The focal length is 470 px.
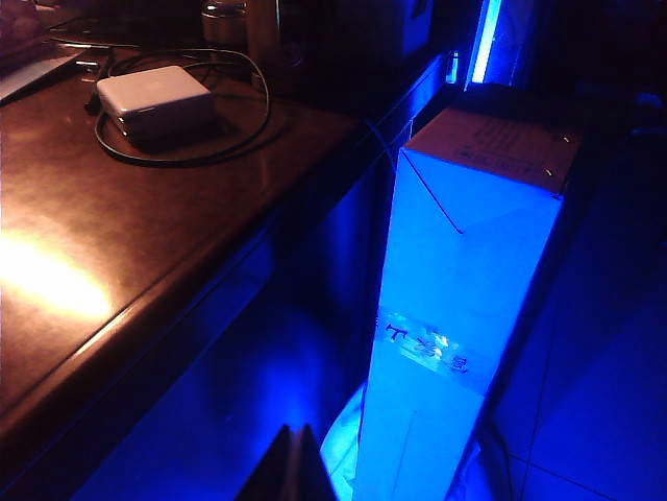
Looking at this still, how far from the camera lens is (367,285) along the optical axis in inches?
36.35

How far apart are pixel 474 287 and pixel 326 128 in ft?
0.631

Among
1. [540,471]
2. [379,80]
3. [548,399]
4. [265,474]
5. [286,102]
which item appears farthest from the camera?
[548,399]

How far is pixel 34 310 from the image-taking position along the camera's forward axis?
0.830 ft

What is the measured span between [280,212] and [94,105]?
0.233 m

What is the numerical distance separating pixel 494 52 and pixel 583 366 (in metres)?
0.836

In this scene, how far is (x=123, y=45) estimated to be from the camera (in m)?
0.589

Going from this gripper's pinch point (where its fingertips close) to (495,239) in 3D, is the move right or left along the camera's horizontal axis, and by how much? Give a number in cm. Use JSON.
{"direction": "right", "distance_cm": 12.1}

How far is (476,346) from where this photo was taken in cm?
40.4

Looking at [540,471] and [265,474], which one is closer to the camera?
[265,474]

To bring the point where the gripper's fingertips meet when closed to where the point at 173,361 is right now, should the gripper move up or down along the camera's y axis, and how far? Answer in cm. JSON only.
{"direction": "down", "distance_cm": 2.8}

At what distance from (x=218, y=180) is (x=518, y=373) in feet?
3.291

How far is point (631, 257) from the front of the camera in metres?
1.480

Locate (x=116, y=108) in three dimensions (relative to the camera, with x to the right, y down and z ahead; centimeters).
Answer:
(-18.2, -11.5, 38.8)

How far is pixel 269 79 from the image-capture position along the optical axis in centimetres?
48.5

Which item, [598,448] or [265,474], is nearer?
[265,474]

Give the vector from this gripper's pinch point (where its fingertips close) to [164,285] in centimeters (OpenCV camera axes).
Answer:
(-9.1, -1.6, 17.5)

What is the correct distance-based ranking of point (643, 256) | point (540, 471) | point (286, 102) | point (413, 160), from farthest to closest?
point (643, 256)
point (540, 471)
point (286, 102)
point (413, 160)

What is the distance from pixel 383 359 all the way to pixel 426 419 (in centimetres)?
8.0

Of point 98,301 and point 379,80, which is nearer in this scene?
point 98,301

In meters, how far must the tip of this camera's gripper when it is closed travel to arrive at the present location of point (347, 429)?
0.837

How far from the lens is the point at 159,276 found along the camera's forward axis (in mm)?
276

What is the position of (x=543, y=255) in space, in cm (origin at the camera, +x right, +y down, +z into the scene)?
(14.3, 0.4, 33.4)

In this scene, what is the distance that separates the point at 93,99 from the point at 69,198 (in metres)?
0.157

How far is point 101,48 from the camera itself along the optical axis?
57.1cm

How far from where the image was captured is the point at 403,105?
0.534 meters

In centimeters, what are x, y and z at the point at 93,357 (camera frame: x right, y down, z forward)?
(-12.0, 5.3, 23.3)
